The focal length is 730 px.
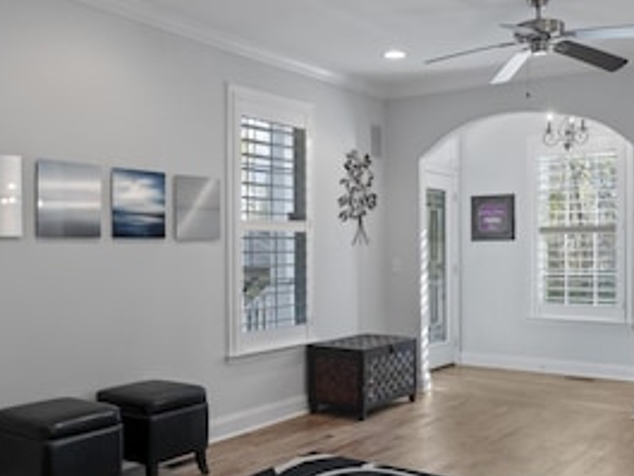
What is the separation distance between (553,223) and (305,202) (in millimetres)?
3137

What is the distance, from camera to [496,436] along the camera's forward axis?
5168mm

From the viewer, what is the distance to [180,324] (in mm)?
4780

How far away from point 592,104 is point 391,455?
129 inches

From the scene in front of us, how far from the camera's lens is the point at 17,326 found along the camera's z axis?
3.85 metres

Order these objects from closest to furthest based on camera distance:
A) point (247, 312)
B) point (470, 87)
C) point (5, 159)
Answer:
point (5, 159), point (247, 312), point (470, 87)

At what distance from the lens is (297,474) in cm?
422

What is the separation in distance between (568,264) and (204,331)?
432 cm

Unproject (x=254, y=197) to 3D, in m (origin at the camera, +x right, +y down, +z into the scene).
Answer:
(-0.47, -0.30, 5.48)

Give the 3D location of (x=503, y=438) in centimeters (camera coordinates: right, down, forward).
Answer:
(131, 141, 510)

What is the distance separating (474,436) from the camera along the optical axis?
16.9 feet

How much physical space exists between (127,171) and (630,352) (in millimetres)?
5345

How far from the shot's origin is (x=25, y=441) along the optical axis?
3483 millimetres

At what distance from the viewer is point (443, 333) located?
8.02 metres

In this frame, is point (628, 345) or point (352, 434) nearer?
point (352, 434)

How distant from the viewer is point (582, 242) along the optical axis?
297 inches

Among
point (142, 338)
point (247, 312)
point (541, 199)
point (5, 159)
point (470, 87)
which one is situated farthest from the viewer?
point (541, 199)

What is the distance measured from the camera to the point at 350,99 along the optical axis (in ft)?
21.5

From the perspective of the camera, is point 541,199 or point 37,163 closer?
point 37,163

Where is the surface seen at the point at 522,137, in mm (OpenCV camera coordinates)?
(2216, -1079, 7875)

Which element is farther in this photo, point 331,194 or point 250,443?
point 331,194

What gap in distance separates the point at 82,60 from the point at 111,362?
1769mm

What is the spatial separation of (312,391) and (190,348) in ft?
4.47
